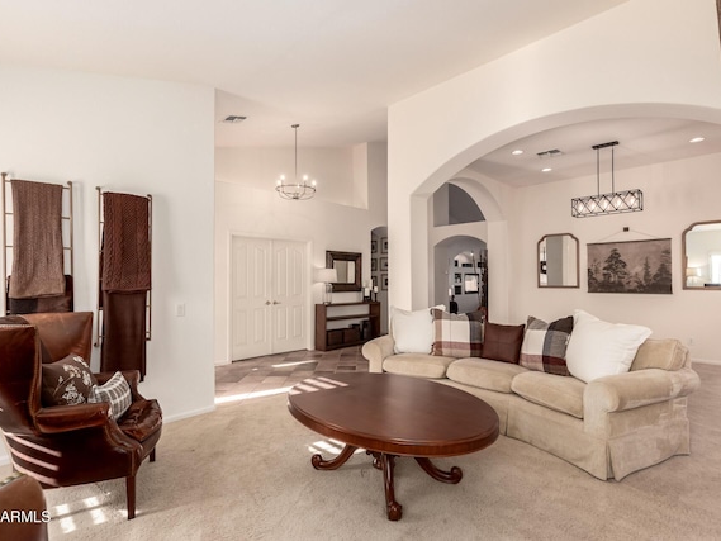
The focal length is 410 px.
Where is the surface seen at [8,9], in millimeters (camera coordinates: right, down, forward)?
(-2308, -1712, 2746)

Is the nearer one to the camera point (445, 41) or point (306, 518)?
point (306, 518)

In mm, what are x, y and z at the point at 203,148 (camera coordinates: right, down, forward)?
(-1550, -1203, 4113)

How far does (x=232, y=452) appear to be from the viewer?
3.03m

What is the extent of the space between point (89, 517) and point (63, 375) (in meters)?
0.76

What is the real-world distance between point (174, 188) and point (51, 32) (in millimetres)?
1397

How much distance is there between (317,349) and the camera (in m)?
7.38

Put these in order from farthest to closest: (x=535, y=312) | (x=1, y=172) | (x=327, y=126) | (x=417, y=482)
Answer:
1. (x=535, y=312)
2. (x=327, y=126)
3. (x=1, y=172)
4. (x=417, y=482)

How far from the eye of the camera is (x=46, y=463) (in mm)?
2135

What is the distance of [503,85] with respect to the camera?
377 centimetres

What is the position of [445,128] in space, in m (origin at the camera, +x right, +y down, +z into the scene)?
(0.89, -1.48, 4.31)

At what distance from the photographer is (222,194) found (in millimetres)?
6100

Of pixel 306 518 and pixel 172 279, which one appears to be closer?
pixel 306 518

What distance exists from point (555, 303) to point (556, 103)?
4897mm

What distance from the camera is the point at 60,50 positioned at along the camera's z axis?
10.6 feet

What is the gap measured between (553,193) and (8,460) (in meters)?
8.01

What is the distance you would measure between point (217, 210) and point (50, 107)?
274cm

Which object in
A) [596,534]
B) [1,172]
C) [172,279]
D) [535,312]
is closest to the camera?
[596,534]

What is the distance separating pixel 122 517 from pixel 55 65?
3435 millimetres

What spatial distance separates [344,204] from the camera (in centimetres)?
808

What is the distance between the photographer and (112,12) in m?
2.87

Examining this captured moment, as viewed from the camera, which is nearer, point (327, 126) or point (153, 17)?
point (153, 17)

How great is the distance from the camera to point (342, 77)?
13.5 ft
